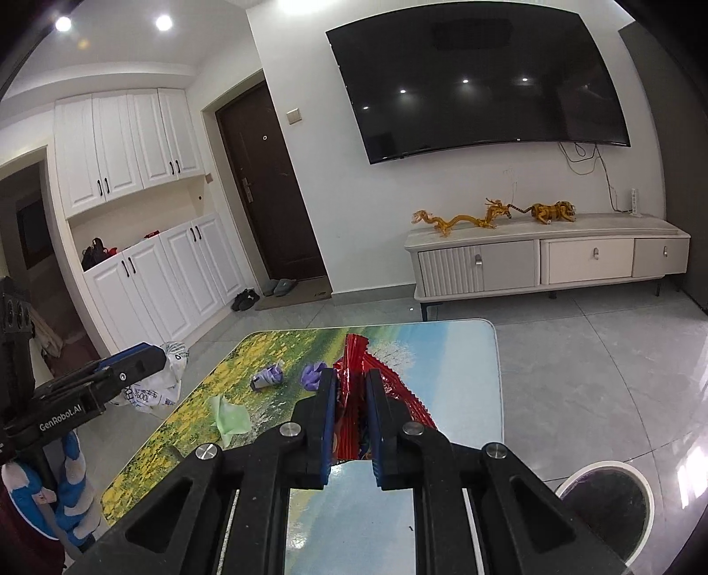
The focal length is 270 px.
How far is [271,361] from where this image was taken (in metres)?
0.54

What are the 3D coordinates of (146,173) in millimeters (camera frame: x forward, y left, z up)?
(1516, 1619, 1076)

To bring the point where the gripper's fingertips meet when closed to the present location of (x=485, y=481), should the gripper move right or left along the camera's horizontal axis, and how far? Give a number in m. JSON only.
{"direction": "right", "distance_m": 0.038}

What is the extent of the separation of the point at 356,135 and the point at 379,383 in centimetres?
151.7

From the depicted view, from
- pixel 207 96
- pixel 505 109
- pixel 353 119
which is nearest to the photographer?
pixel 505 109

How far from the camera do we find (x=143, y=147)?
55.92 inches

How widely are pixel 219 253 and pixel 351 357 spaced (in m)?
2.55

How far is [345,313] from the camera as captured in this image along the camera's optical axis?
173.1cm

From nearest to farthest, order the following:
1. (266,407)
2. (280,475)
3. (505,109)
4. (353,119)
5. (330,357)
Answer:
1. (280,475)
2. (266,407)
3. (330,357)
4. (505,109)
5. (353,119)

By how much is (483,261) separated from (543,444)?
2.669ft

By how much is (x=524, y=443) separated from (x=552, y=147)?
4.587 ft

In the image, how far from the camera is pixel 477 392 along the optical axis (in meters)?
0.32

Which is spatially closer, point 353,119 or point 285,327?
point 353,119

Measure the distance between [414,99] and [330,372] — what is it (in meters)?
1.42

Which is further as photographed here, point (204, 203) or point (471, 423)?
point (204, 203)

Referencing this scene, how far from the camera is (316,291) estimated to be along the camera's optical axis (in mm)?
2234

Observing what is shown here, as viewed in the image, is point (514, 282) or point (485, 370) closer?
point (485, 370)

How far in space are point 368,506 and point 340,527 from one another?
3.7 cm

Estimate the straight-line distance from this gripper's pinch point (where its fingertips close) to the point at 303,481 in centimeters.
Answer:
6.6

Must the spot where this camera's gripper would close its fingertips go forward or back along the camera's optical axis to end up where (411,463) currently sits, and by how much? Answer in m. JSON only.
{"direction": "back", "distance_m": 0.059}

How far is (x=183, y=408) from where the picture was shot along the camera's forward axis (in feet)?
1.53

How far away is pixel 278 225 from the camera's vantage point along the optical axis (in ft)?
7.96

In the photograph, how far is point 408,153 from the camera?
3.888 ft

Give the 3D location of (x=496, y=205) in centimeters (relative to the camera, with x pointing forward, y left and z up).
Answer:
(112.1, -71.4, 49.7)

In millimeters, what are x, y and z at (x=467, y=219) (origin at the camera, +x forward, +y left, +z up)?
(1203, -580, 435)

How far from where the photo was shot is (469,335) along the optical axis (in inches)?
17.09

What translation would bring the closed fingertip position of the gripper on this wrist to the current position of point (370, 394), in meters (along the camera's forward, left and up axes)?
(-0.023, -0.007, 0.002)
